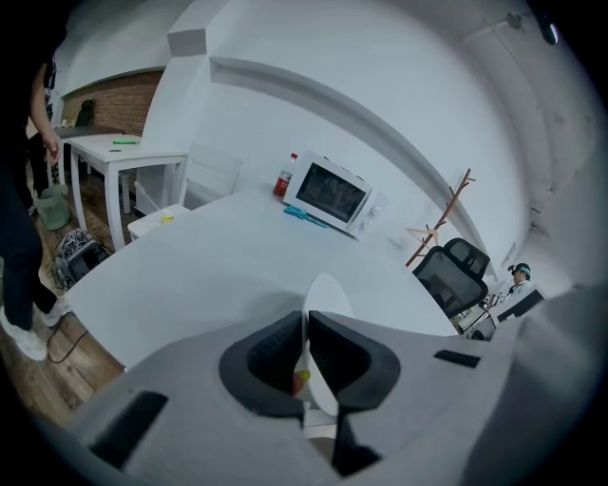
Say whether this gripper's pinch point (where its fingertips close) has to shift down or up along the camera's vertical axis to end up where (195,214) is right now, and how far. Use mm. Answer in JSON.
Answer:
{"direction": "up", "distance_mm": 114}

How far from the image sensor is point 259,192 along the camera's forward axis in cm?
62.7

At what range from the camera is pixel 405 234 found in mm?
1185

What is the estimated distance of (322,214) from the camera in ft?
2.05

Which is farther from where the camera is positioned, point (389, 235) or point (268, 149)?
point (389, 235)

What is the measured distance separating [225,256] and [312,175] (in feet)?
1.57

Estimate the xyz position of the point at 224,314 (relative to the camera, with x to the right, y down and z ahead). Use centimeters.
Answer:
(-9.3, 8.5, 14.4)

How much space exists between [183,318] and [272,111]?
1.20 metres

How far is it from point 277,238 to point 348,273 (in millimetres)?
203

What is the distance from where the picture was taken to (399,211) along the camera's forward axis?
3.577 ft

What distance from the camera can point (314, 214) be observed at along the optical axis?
623 mm

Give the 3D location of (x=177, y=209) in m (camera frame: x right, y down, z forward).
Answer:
(-0.780, -0.201, 0.701)

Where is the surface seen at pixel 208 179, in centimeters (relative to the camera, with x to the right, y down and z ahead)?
(-55.4, -36.1, 70.4)

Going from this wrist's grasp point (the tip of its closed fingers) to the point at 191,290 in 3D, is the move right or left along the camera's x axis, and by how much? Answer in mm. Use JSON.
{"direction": "left", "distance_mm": 146}

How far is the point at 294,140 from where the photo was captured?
0.87 metres

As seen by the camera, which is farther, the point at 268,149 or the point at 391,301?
the point at 268,149

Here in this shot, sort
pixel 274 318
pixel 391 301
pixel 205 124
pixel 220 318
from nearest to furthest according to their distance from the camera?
pixel 220 318 < pixel 274 318 < pixel 391 301 < pixel 205 124

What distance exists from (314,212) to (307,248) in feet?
0.94

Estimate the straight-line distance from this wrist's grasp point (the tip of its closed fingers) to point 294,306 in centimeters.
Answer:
10.6

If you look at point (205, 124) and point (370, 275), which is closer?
point (370, 275)

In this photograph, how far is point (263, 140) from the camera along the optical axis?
86.5cm

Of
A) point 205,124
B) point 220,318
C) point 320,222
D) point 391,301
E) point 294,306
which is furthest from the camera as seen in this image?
point 205,124

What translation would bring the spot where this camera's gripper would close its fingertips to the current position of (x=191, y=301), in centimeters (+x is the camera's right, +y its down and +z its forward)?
(-13.9, 1.6, 2.4)

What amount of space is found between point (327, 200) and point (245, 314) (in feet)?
1.79

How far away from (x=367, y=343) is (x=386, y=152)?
4.109 ft

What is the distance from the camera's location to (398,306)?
33.8 cm

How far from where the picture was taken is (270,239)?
12.96 inches
